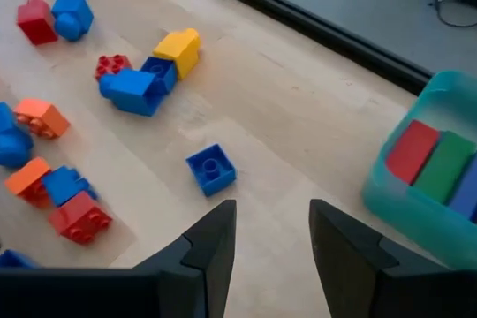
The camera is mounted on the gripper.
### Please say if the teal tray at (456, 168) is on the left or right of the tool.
right

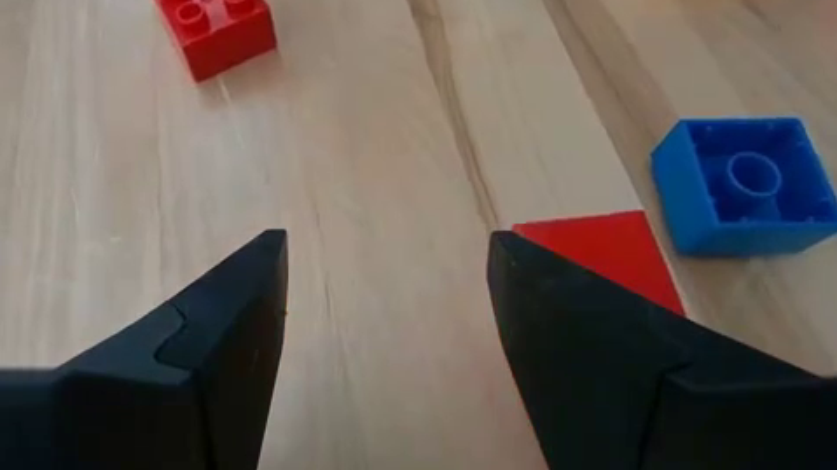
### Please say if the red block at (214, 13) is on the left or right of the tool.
left

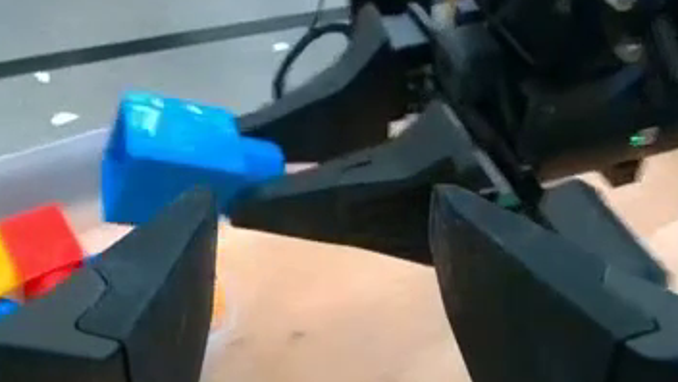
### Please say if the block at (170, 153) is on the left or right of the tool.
left

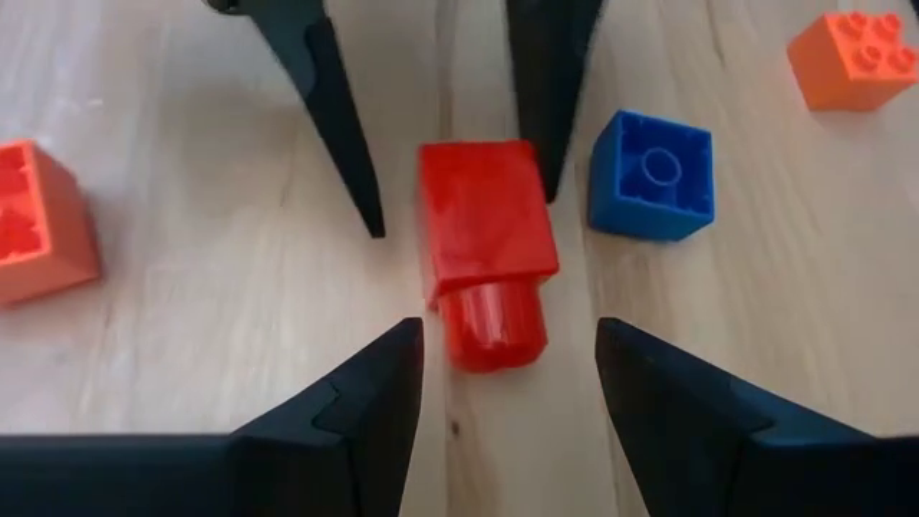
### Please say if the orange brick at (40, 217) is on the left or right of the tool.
left

